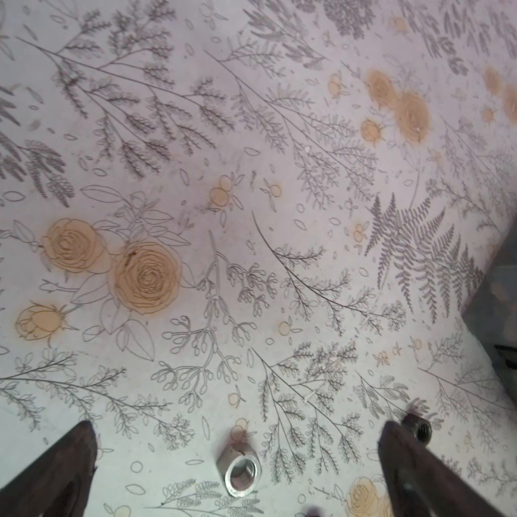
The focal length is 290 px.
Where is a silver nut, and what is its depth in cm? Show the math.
Pixel: (238, 464)
Edges: (221, 477), (259, 461)
Size in pixels = sqrt((259 - 221)**2 + (477 - 461)**2) = 41 px
Real size ~ 2.4 cm
Depth = focal length * real size / size in pixels = 290 * 2.4 / 41 = 17.0 cm
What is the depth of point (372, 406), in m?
0.23
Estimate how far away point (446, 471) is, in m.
0.07
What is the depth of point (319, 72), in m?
0.22
